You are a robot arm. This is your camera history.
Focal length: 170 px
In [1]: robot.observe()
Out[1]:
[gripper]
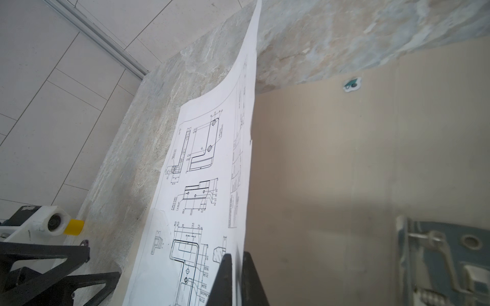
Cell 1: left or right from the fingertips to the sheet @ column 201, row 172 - Left.
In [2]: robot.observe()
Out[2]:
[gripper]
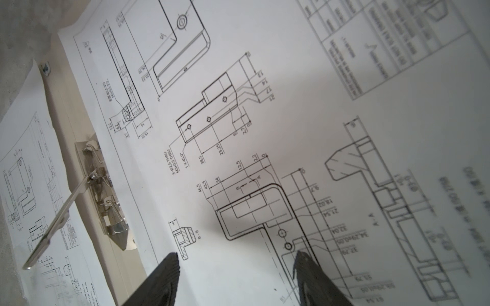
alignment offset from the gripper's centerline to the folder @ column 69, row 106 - 17.3 centimeters to the left, 5.6 centimeters up.
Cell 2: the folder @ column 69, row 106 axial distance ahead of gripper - 12.5 centimeters.
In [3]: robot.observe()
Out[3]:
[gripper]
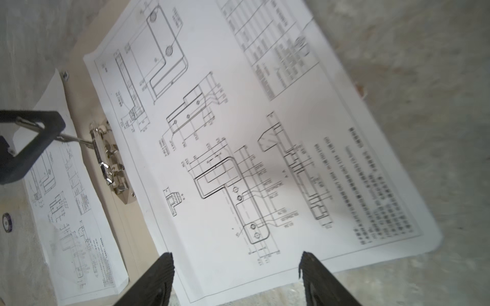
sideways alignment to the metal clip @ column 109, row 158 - 16.0 centimeters to the left.
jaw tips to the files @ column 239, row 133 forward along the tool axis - 7.9 centimeters.
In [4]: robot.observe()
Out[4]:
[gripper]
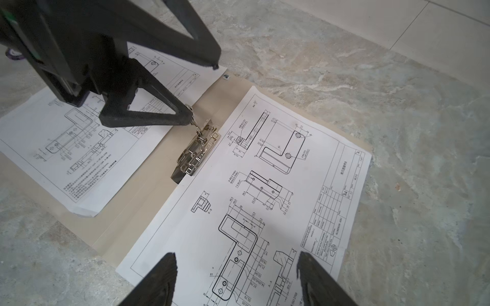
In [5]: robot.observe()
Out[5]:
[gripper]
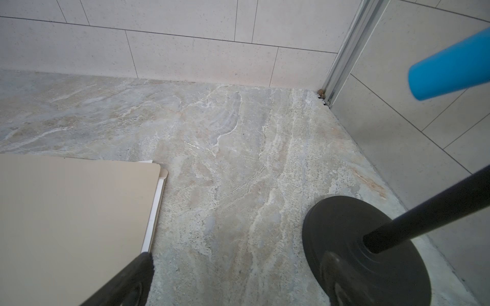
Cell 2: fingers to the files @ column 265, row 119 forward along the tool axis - 3.9 centimeters.
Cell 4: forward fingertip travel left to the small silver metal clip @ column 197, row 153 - 16.2 centimeters.
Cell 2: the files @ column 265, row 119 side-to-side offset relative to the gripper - 1.7 centimeters to the right.
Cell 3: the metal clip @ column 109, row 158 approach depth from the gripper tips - 13.6 centimeters.
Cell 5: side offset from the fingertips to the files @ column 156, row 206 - 8.7 centimeters to the left.
